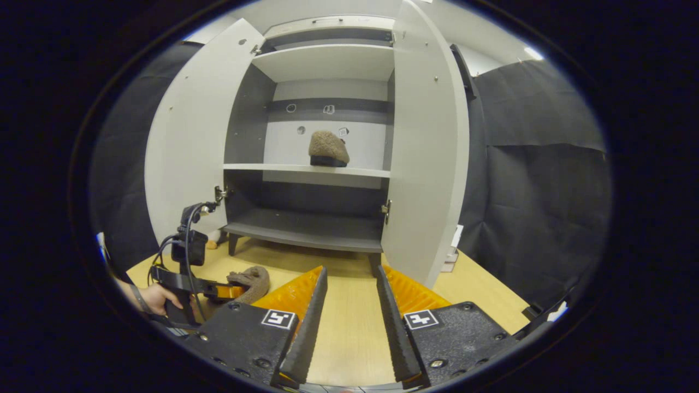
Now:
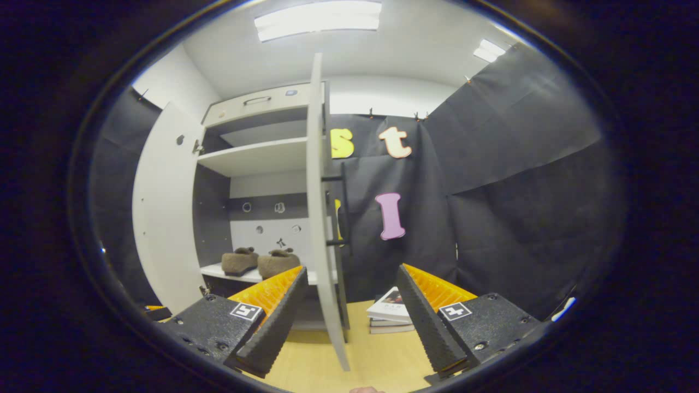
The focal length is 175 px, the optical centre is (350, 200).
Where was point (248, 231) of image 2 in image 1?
[287, 132]
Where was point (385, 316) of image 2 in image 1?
hidden
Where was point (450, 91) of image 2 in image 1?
[499, 64]
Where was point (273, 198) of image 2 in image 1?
[323, 101]
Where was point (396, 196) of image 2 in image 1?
hidden
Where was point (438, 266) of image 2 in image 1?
[467, 214]
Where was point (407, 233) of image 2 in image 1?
hidden
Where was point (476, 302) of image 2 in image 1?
on the gripper
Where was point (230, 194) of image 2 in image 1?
[273, 97]
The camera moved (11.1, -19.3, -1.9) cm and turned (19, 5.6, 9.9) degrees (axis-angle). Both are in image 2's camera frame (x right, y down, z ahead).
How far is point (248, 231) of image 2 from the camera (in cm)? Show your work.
Same point in image 1: (287, 132)
Lens distortion: too large to triangulate
Depth ~ 67.8 cm
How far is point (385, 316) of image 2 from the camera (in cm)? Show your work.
Same point in image 1: hidden, so can't triangulate
Depth ~ 51.8 cm
